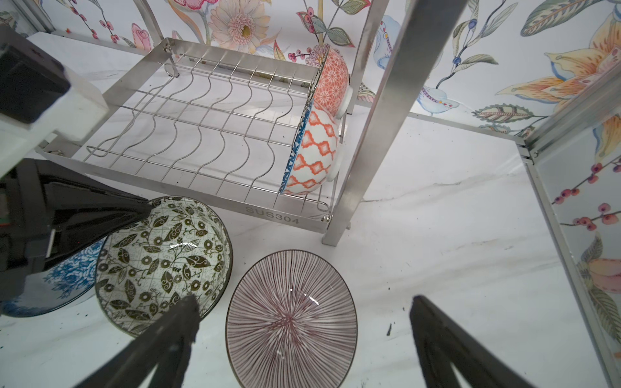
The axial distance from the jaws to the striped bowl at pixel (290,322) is 8 cm.
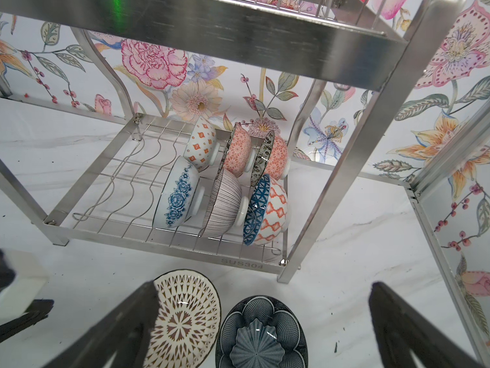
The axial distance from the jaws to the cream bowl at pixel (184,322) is 12 cm.
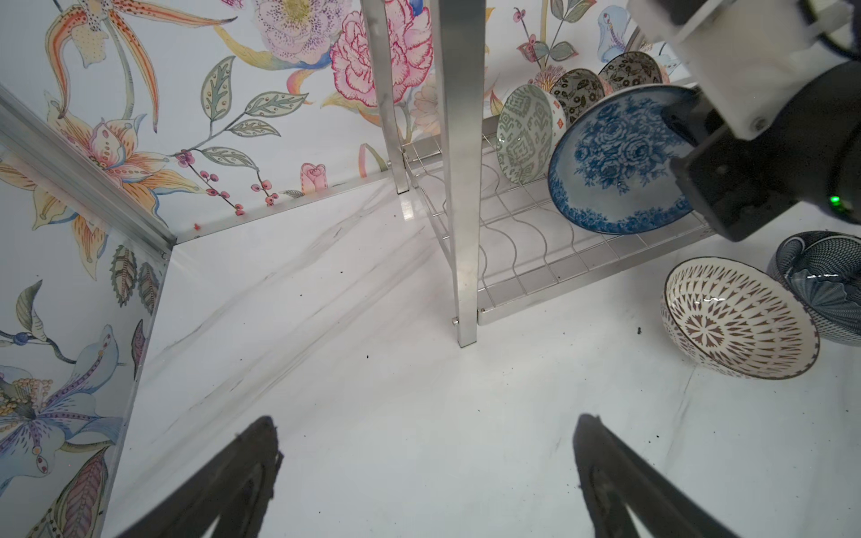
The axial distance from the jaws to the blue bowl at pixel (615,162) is 21 cm.
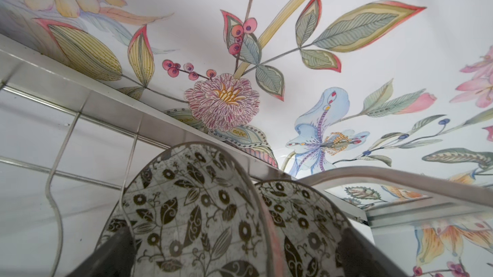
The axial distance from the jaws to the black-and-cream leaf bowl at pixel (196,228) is 4 cm.
